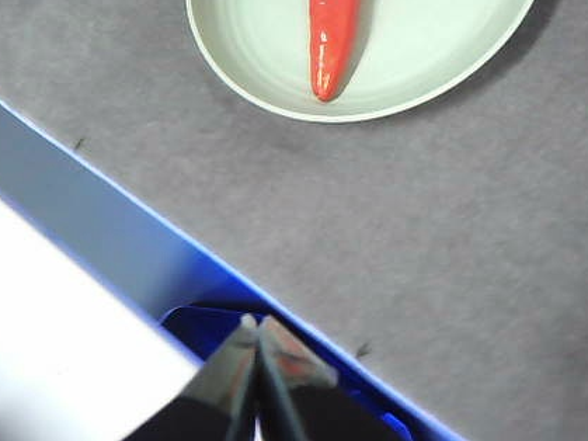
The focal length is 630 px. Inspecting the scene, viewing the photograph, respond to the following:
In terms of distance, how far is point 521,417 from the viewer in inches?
11.84

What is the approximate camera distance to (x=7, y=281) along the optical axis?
0.383 meters

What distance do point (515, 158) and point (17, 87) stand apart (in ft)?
1.035

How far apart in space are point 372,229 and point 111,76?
197mm

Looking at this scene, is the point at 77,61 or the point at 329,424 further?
the point at 77,61

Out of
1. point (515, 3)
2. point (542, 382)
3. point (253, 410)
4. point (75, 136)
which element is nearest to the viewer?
point (253, 410)

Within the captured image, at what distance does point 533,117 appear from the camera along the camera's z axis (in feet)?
1.090

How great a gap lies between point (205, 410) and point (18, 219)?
0.343 m

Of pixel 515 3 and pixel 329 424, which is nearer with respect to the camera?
pixel 329 424

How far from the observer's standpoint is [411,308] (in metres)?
0.324

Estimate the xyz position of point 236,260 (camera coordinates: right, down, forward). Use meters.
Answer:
(-0.032, 0.022, 0.352)

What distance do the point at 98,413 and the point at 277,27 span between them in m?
0.247

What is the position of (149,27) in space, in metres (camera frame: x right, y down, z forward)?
(-0.093, -0.125, 0.404)

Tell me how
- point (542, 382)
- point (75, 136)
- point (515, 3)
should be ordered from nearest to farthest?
point (542, 382)
point (515, 3)
point (75, 136)

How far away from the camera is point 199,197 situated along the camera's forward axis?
36.7 centimetres

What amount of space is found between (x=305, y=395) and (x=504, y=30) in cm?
28.0

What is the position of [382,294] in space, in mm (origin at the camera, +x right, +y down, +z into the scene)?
(45, 38, 329)

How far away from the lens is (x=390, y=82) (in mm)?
350

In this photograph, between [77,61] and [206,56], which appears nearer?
[206,56]

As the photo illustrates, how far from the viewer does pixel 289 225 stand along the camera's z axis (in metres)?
0.350

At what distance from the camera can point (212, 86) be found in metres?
0.383

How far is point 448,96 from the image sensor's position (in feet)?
1.137

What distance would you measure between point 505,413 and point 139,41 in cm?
30.3
